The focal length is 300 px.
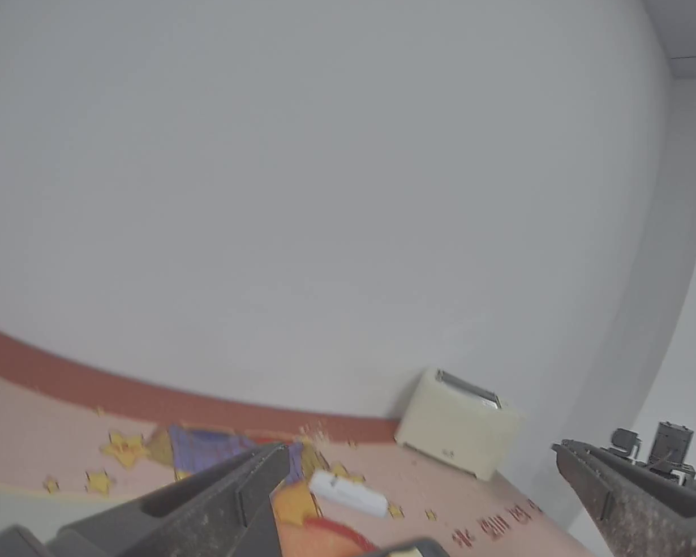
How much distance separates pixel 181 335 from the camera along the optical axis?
480 mm

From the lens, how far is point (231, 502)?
67 millimetres

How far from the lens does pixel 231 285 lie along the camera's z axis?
50.8cm

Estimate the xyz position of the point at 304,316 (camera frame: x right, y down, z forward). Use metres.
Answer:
(-0.079, 0.066, 0.527)

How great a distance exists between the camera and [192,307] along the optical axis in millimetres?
490

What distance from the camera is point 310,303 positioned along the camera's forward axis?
531 mm

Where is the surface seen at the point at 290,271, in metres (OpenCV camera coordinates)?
(-0.102, -0.012, 0.532)

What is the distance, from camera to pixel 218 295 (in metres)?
0.50

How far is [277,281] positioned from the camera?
1.723 ft

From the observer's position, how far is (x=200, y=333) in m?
0.49

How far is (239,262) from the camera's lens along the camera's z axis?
0.52 metres

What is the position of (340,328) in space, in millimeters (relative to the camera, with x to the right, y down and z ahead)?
(-14, 91, 538)
